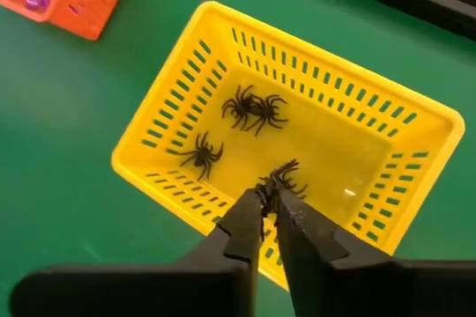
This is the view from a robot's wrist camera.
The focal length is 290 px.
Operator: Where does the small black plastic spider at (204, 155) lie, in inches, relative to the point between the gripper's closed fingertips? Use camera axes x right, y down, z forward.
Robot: -1.6, -0.8, 3.9
